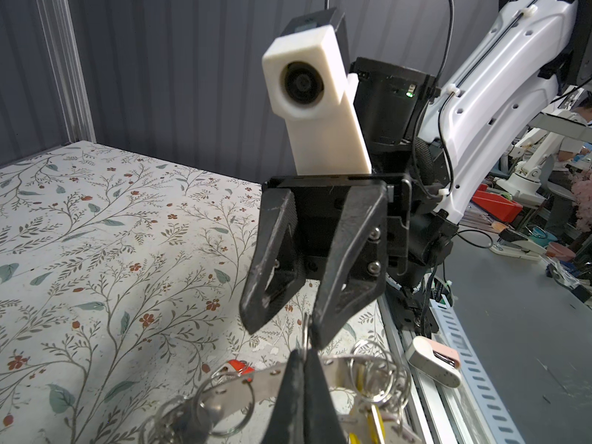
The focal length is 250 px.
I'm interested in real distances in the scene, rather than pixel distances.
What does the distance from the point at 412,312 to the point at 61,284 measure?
48.7 cm

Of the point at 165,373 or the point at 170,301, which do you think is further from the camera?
the point at 170,301

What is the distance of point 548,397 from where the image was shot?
33.1 cm

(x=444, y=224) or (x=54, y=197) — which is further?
(x=54, y=197)

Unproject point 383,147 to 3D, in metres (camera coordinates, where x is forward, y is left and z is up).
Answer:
(0.206, -0.073, 0.058)

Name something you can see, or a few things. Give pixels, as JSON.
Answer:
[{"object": "keys", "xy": [241, 367]}]

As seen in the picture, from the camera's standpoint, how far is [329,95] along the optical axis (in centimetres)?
11.8

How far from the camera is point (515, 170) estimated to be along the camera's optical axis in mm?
1049

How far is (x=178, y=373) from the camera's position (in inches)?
10.42

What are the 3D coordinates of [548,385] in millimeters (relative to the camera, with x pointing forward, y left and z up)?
(347, -362, -218)

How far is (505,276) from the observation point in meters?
0.55

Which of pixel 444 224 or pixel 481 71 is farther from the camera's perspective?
pixel 444 224

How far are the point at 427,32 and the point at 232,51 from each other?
42.1cm

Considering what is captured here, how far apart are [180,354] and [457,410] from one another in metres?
0.33

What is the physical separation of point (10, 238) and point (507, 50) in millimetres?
644

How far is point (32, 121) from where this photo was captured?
54.6cm

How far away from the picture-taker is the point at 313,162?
16.6cm

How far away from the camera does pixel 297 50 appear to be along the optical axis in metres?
0.11
